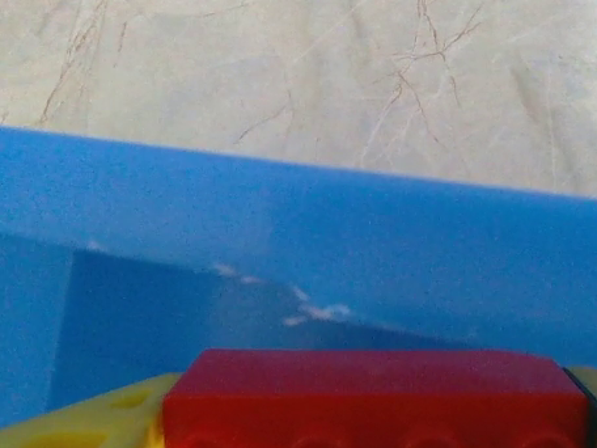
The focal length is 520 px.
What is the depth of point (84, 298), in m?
0.161
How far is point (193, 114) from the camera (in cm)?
16.4
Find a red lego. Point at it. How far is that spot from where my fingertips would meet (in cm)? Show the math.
Where the fingertips would meet: pixel (376, 400), depth ~ 9.3 cm
Red lego: pixel (279, 434), depth ~ 7.0 cm
Ahead = object depth - fingertip depth = 7.0 - 9.3 = -2.3 cm
Right of the fingertips ~ -1.4 cm
Down from the fingertips ~ -0.4 cm
Total distance = sqrt(ahead**2 + right**2 + down**2) = sqrt((-2.3)**2 + (-1.4)**2 + (-0.4)**2) = 2.7 cm
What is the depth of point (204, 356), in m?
0.085
